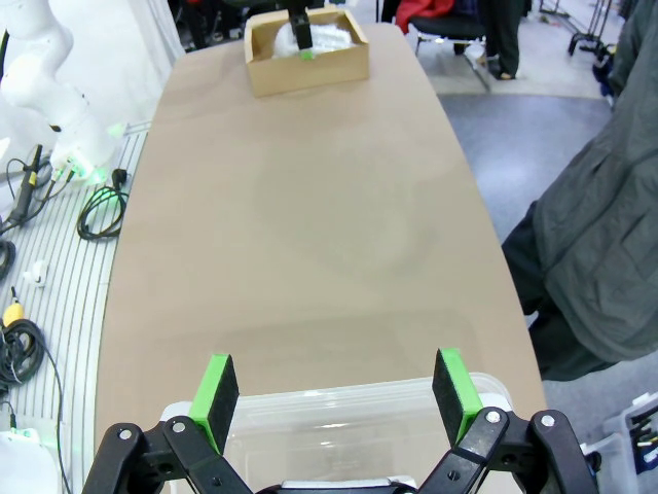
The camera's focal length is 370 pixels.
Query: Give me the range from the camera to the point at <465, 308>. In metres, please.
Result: 0.463 m
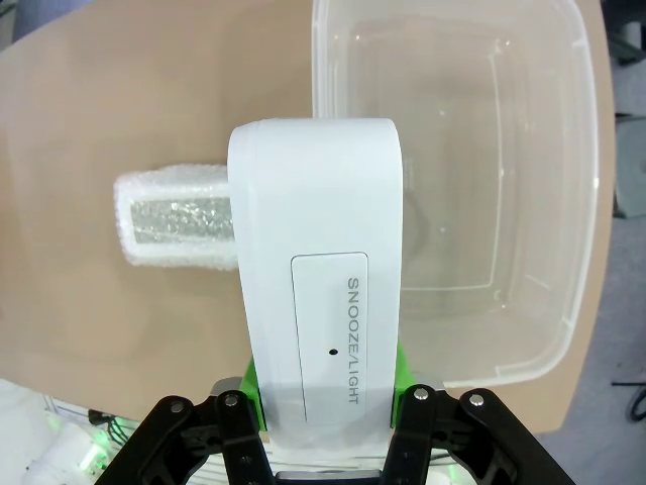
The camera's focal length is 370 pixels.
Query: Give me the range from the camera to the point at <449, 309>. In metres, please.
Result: 0.368 m
